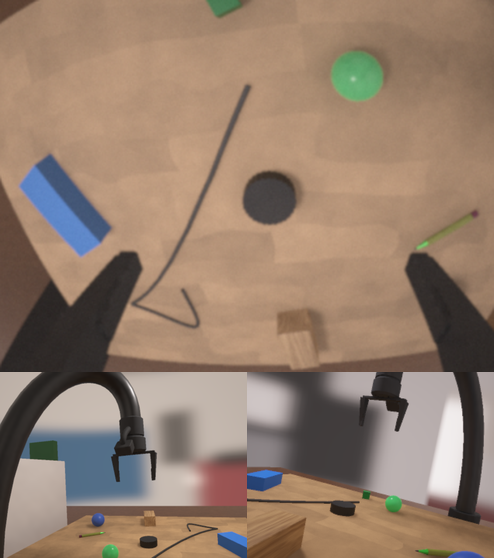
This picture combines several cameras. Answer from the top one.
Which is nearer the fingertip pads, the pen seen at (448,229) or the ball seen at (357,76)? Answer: the ball
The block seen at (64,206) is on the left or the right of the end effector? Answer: left
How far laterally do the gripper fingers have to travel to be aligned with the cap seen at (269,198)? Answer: 3 mm to the left
